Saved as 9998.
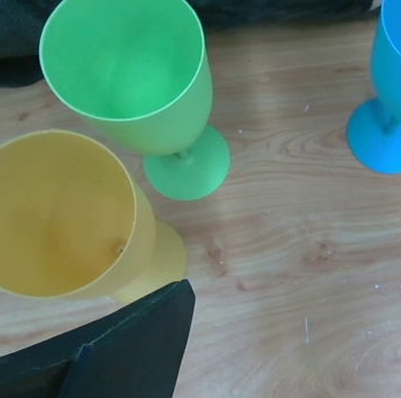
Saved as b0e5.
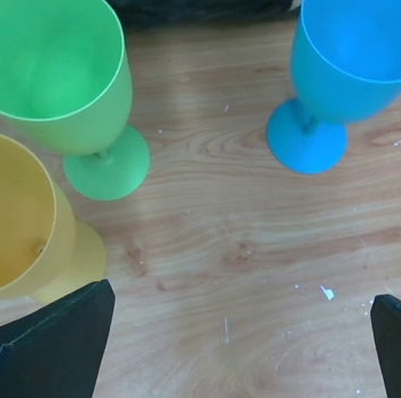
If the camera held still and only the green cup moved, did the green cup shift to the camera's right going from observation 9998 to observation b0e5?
no
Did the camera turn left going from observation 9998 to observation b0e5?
no
